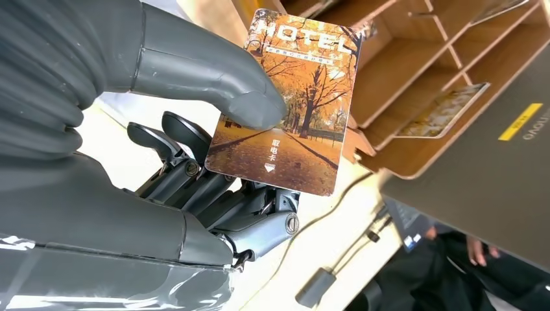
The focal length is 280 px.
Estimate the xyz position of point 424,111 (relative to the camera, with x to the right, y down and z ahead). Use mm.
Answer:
(119, -37, 220)

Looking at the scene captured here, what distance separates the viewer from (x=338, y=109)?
129mm

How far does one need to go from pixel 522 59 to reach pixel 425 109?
0.110m

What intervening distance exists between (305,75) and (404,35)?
17.8cm

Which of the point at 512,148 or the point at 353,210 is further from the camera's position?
the point at 353,210

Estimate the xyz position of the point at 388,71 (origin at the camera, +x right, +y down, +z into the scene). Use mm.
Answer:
(98, -75, 239)

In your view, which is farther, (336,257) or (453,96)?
(336,257)

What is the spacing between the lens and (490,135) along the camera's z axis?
408mm

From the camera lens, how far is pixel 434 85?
0.766 feet

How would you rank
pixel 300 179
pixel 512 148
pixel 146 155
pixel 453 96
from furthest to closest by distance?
1. pixel 512 148
2. pixel 146 155
3. pixel 453 96
4. pixel 300 179

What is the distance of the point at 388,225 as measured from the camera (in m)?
0.576

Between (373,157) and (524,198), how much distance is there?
21.0 cm

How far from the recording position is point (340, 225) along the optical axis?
49.2 cm

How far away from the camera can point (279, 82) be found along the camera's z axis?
13.0cm

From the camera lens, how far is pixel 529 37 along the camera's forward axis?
0.841ft

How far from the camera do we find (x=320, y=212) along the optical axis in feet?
1.462

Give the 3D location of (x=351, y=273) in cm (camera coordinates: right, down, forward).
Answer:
(16.0, 23.8, 57.9)

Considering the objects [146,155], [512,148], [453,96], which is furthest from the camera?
[512,148]

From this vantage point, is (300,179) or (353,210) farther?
(353,210)

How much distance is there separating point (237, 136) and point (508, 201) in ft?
1.168

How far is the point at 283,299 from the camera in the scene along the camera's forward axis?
48.3 centimetres

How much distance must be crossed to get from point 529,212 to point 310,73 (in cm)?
32.5
